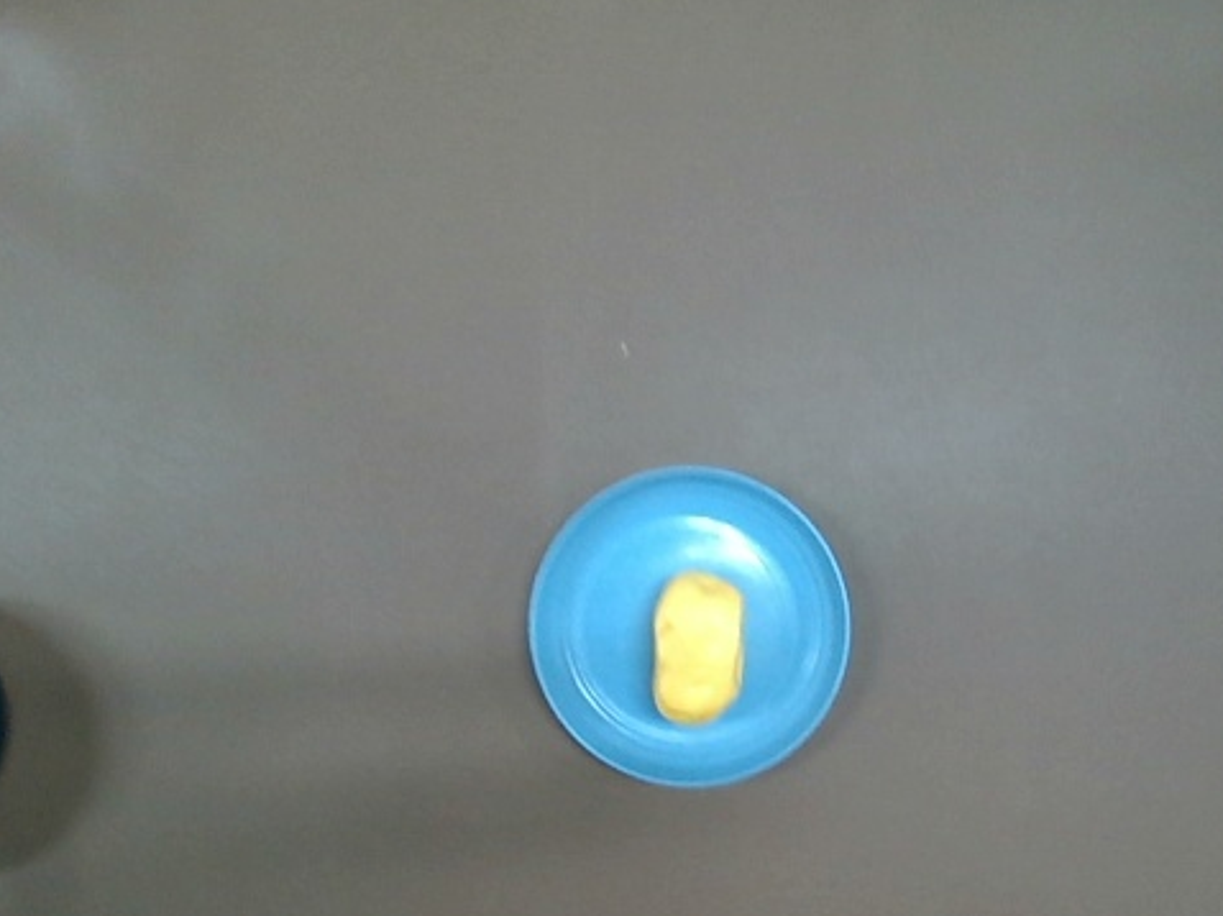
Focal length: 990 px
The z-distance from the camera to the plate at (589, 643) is 62.4 centimetres.
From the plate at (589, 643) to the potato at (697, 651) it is 8.1 centimetres.
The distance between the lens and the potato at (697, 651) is 58.1 centimetres.
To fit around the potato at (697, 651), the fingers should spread 5.3 centimetres.
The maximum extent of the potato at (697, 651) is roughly 9.0 centimetres.
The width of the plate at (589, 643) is 19.8 centimetres.
